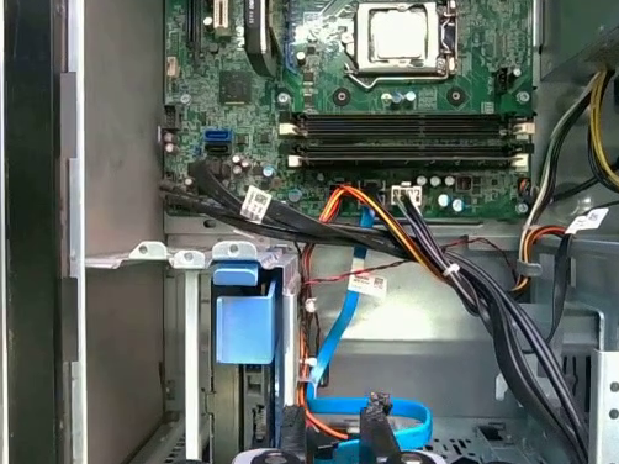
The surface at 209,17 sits 319 millimeters from the camera.
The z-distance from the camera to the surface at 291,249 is 281 millimeters.
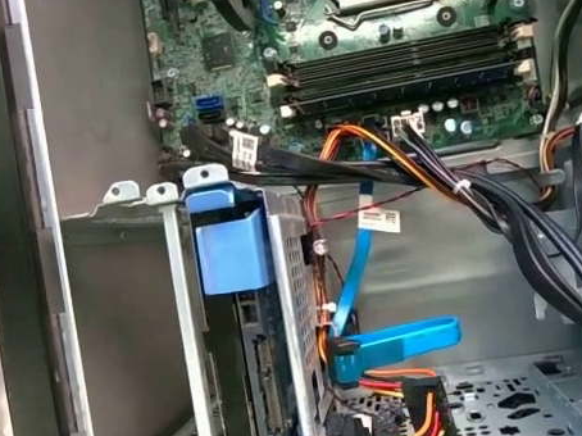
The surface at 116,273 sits 271 millimeters from the camera.
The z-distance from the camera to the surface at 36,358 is 187 millimeters.
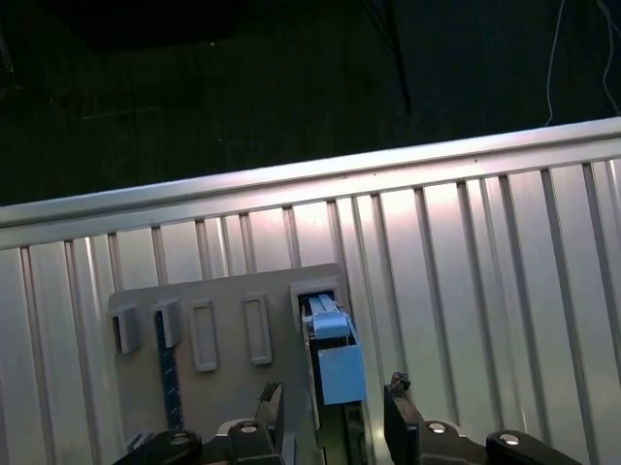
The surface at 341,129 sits 1161 millimeters from the camera.
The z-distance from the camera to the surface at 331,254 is 344 millimeters.
